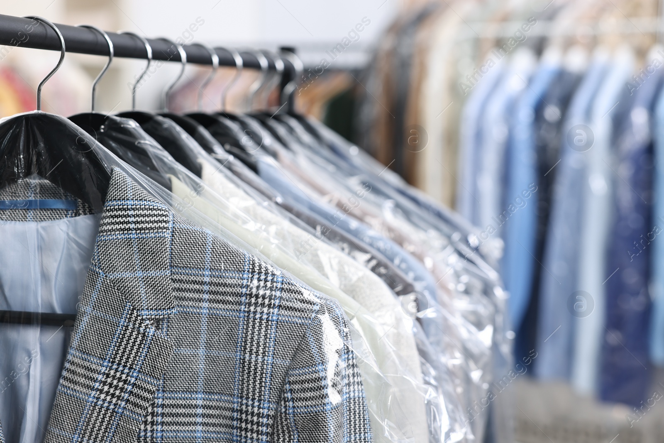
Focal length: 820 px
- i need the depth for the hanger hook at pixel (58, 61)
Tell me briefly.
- About 72 cm from the camera.
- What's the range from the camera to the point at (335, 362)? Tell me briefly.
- That's 63 cm.
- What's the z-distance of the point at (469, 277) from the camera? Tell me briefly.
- The camera is 95 cm from the point at (469, 277).
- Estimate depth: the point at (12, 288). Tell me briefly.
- Estimated at 70 cm.
